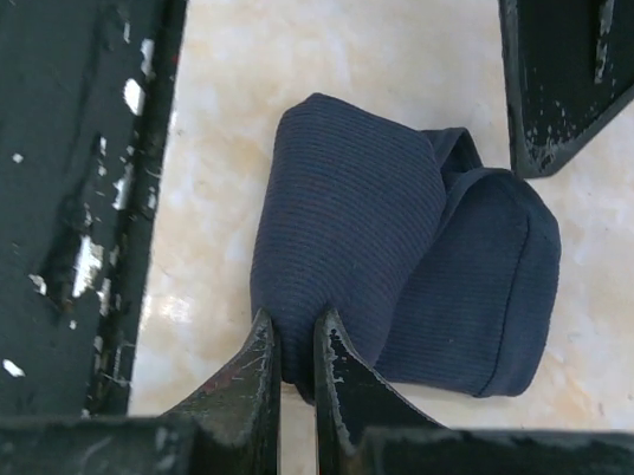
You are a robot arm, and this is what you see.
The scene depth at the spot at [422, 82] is 9 inches.
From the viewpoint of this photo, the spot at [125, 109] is 7 inches away.
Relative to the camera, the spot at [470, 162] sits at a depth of 8 inches.
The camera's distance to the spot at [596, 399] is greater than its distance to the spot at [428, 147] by 2 inches.
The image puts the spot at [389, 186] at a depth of 6 inches.
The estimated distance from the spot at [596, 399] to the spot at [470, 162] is 5 inches.
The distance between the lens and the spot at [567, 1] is 5 inches.
